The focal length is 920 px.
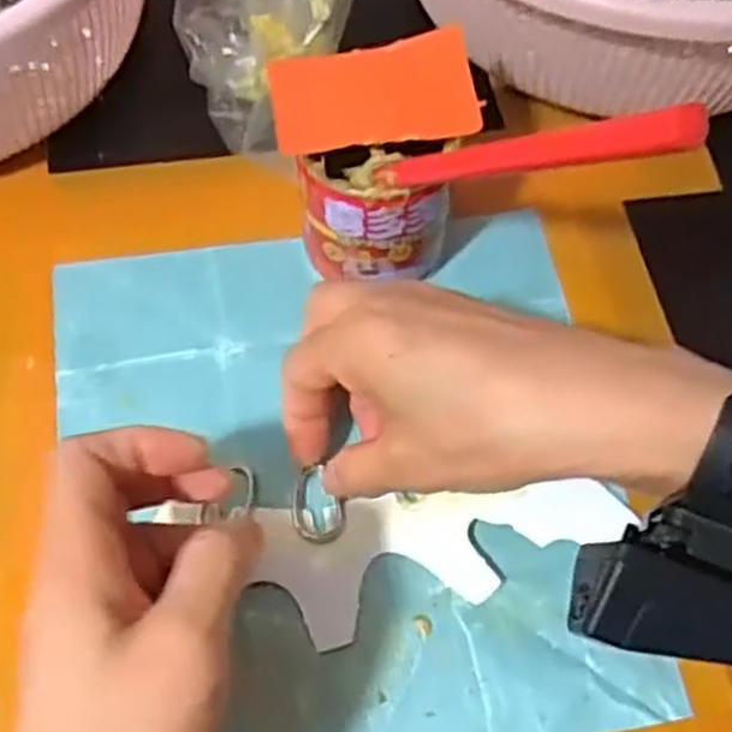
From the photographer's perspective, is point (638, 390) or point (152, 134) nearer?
point (638, 390)

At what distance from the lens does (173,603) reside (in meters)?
0.240

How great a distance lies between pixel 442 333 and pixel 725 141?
37.7cm

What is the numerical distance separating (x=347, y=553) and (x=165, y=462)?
0.090 metres

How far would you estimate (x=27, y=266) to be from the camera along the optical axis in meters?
0.422

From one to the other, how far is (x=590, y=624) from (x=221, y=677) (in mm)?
108

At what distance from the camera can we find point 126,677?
22.5 centimetres

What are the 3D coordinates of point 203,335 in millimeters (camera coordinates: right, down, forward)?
(-71, -13, 400)

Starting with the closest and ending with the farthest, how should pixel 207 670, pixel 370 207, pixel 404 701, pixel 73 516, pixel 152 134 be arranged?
pixel 207 670 < pixel 73 516 < pixel 404 701 < pixel 370 207 < pixel 152 134

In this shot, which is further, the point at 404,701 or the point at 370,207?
the point at 370,207

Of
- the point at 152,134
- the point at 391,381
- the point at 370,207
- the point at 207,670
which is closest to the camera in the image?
the point at 207,670

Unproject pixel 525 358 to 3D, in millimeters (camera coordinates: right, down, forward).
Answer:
(48, -2, 278)

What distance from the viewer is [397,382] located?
288 millimetres

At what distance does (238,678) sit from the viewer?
0.324m

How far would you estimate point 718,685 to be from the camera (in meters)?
0.329

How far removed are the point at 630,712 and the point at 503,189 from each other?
0.236 meters

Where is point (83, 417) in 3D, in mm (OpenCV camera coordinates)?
(-117, 21, 379)

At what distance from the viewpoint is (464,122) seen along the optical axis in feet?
1.194

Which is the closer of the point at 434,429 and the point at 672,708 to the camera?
the point at 434,429

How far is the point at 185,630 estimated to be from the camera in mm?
235

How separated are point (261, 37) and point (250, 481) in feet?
0.686

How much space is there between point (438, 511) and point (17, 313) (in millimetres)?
208

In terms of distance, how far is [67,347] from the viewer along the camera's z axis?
39.4 cm
